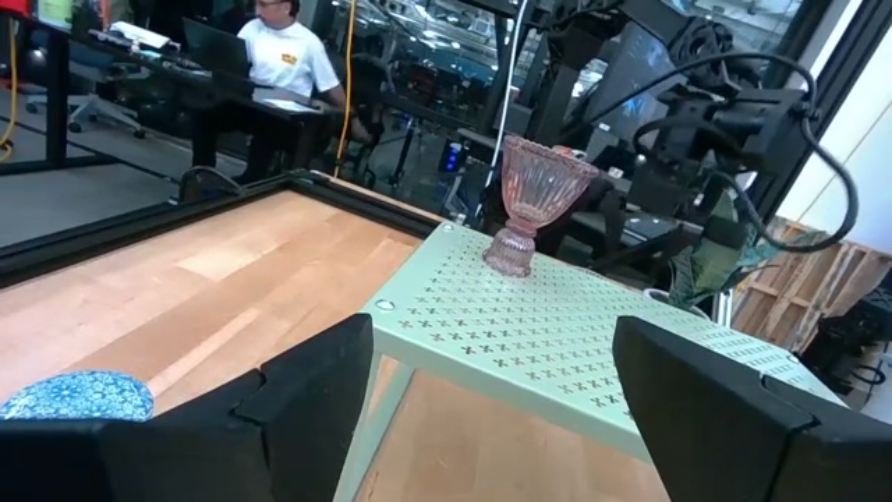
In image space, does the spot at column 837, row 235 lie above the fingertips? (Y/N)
Y

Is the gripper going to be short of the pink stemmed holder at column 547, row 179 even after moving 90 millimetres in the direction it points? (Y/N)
Y

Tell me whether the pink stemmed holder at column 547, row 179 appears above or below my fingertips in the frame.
above

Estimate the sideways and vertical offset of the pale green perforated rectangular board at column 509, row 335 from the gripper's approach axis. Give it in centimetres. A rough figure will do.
right: 2 centimetres, then down: 7 centimetres

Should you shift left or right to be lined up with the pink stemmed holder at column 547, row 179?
right

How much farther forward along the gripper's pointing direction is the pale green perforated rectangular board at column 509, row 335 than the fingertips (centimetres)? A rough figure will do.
11 centimetres

